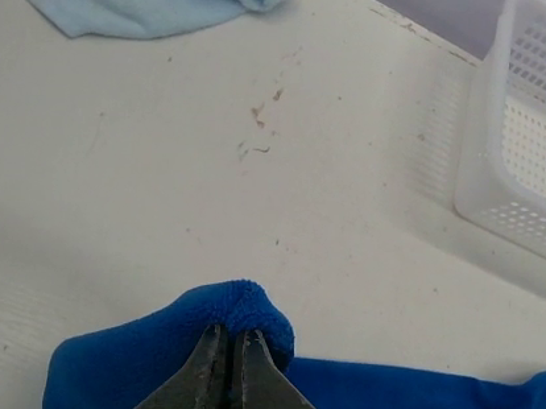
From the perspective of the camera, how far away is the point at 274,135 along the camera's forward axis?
1.607 feet

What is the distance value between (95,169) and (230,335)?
0.320 m

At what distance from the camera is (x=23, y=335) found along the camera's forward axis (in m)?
0.345

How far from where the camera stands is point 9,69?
0.430 m

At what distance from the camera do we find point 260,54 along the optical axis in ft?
1.727

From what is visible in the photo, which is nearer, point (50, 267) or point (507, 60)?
point (50, 267)

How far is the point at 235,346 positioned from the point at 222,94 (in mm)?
393

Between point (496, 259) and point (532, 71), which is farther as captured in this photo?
point (532, 71)

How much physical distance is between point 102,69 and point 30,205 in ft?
0.469

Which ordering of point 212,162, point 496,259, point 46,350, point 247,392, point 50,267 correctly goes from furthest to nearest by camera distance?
point 496,259 > point 212,162 > point 50,267 > point 46,350 > point 247,392

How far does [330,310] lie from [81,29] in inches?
12.96

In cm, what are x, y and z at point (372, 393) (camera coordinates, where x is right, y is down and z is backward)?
(7.9, 15.1, -39.9)

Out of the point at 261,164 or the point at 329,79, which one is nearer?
the point at 261,164

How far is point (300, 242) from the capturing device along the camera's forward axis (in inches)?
17.72

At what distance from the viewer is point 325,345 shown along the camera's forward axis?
1.368 ft

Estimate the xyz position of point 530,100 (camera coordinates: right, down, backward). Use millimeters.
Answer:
(307, -123, -625)

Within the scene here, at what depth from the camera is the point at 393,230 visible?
48.9cm

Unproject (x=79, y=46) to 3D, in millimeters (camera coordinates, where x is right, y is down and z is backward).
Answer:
(-171, -139, -461)

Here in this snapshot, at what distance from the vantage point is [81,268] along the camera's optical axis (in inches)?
14.90

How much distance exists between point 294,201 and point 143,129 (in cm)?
14.6

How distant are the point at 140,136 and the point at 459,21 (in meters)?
0.409

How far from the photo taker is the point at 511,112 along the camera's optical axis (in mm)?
613

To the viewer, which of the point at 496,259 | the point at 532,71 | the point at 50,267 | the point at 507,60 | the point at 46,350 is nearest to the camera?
the point at 46,350
